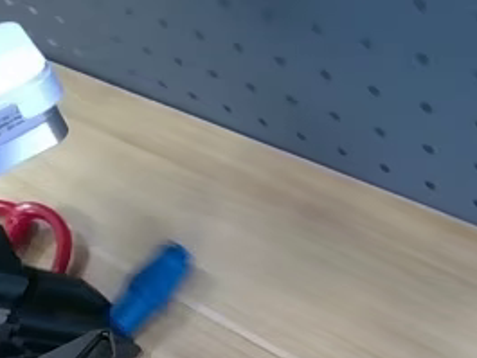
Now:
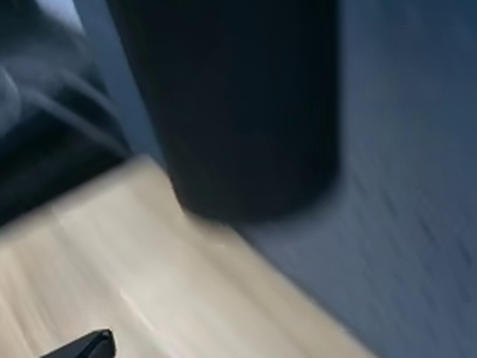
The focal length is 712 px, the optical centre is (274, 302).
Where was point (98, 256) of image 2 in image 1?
out of view
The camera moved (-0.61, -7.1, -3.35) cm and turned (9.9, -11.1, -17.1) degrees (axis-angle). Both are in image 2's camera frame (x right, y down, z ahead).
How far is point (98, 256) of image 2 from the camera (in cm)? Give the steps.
In image 1: out of view, so can't triangulate
Depth by eye: about 60.1 cm
